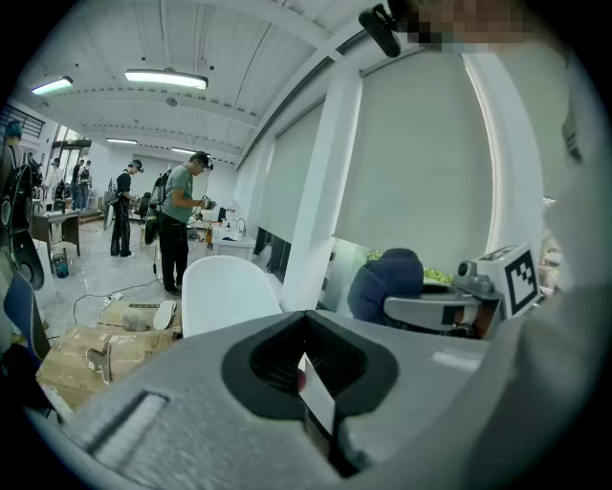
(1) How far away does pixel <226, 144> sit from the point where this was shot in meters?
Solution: 3.30
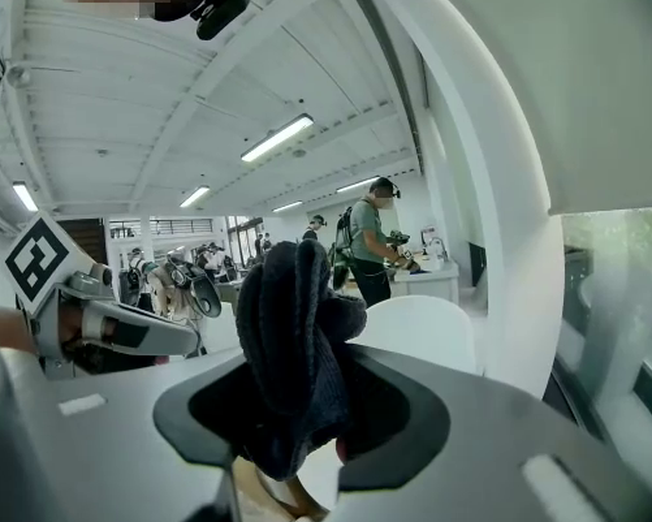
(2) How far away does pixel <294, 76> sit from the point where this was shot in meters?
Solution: 1.53
